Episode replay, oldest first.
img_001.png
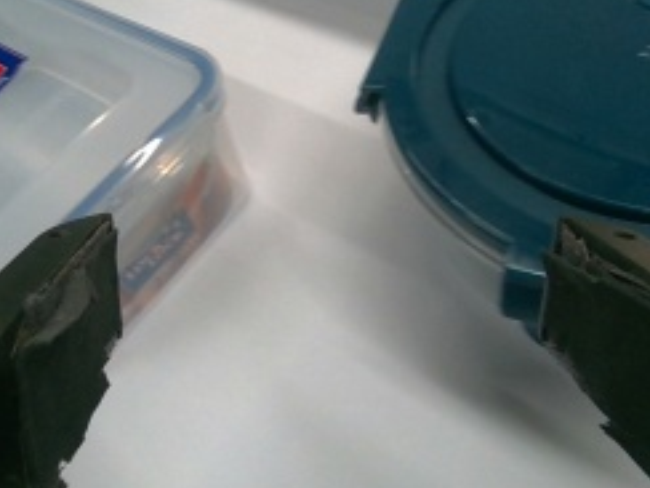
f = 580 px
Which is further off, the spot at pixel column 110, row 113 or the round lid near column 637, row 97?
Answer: the spot at pixel column 110, row 113
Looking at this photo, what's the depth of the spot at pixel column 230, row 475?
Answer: 18.8 centimeters
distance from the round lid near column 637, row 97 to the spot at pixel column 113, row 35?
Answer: 17.4 centimeters
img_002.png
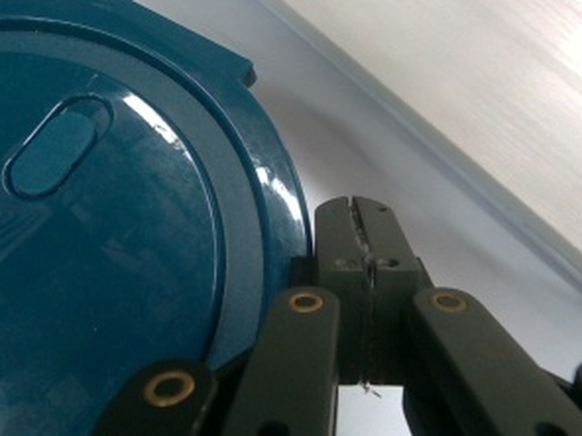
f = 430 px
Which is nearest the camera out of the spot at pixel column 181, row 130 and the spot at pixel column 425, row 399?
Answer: the spot at pixel column 425, row 399
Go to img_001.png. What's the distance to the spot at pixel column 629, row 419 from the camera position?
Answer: 8.3 centimeters
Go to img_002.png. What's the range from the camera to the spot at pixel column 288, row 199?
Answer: 11.1 centimeters
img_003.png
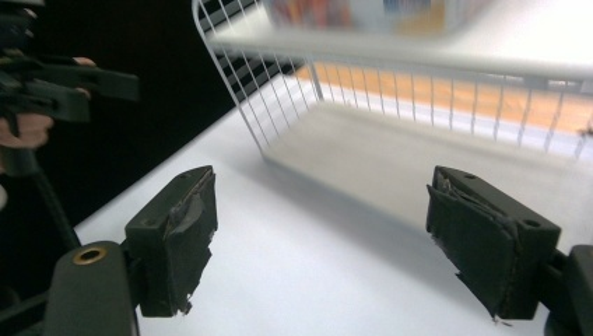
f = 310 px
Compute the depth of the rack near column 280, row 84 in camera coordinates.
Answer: 64.9 centimeters
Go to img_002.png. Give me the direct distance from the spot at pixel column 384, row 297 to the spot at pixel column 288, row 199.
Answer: 4.1 centimeters
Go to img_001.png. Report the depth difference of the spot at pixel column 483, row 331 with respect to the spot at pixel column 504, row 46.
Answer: 2.8 centimeters
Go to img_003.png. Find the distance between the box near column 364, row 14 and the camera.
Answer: 21.4 centimeters
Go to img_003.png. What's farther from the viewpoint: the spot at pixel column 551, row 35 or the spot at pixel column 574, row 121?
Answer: the spot at pixel column 574, row 121
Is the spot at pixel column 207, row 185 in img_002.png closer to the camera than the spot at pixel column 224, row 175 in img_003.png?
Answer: yep
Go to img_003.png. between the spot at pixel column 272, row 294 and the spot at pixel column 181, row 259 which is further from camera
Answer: the spot at pixel column 272, row 294
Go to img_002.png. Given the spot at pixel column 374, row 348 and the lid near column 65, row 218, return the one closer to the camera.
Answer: the spot at pixel column 374, row 348
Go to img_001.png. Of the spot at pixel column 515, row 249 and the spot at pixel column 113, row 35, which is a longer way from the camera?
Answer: the spot at pixel column 113, row 35
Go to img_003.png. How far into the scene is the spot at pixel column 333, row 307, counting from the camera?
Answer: 29.9 centimeters
